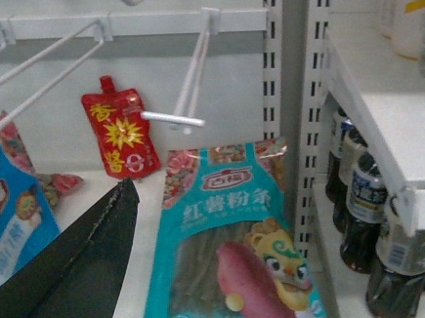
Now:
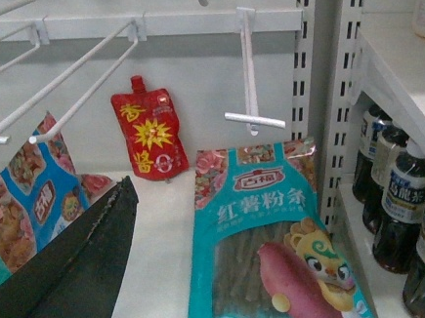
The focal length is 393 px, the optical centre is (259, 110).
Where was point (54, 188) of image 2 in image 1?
[7, 187]
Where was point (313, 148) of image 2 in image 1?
[284, 148]
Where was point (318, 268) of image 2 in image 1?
[276, 268]
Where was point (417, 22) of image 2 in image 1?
[382, 23]
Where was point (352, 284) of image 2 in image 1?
[309, 283]
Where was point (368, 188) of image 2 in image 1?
[337, 188]
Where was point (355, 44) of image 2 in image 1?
[323, 44]
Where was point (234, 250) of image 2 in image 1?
[196, 249]
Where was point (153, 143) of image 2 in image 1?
[124, 143]
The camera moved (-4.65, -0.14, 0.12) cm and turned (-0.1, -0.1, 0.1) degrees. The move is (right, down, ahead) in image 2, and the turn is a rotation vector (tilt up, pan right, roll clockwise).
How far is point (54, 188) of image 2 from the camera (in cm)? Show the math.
Same point in image 1: (7, 187)
Lens distortion: small
Corrected for the turn = (7, 187) rotated by (0.1, 0.1, -0.1) degrees = (8, 187)
Shift in x = 8 − 54 = -46 px
Pixels from centre = 8 − 259 = -251 px
Depth = (focal length × move right − pixels from centre × move ahead) ÷ shift = (393 × (-4.65) − (-251) × 0.12) ÷ (-46) = (-1827.45 − (-30.12)) ÷ (-46) = -1797.33 ÷ (-46) = 39.1 cm
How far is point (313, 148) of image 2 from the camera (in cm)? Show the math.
Same point in image 1: (284, 148)
Lens distortion: small
Corrected for the turn = (284, 148) rotated by (0.1, 0.1, -0.1) degrees = (285, 147)
Shift in x = 285 − 313 = -28 px
Pixels from centre = 285 − 259 = 26 px
Depth = (focal length × move right − pixels from centre × move ahead) ÷ shift = (393 × (-4.65) − 26 × 0.12) ÷ (-28) = (-1827.45 − 3.12) ÷ (-28) = -1830.57 ÷ (-28) = 65.4 cm
